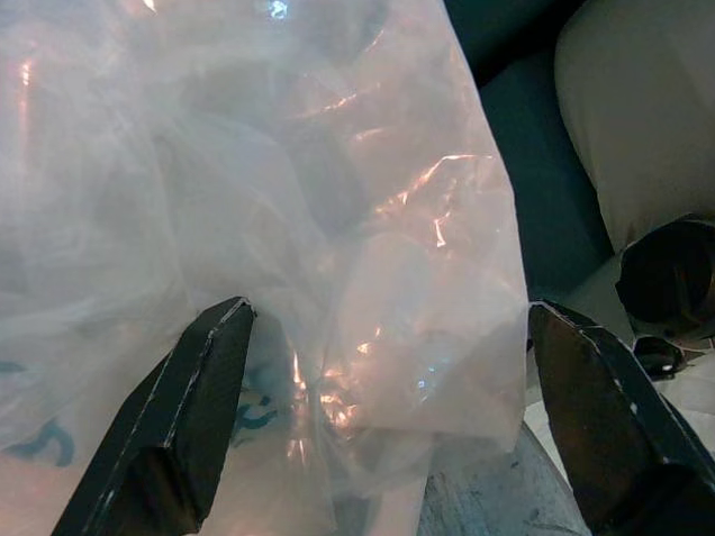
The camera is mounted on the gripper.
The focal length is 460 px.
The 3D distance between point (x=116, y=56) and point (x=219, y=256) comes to 0.047 meters.
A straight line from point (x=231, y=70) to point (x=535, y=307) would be 0.090 meters long.
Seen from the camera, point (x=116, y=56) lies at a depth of 0.097 meters.
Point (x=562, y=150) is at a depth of 0.417 meters.
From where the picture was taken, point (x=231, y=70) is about 0.102 meters away.
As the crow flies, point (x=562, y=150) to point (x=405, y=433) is 0.385 meters.
